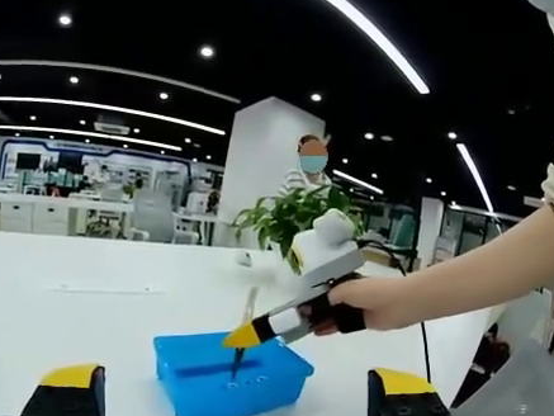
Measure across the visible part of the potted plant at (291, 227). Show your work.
True size ≈ 32.1 cm
Opposite edges: (261, 247), (345, 194)
Size in pixels = √((345 − 261)² + (247 − 194)²) = 99 px
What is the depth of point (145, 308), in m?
0.492
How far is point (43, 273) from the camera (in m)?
0.525
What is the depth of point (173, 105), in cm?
424.3
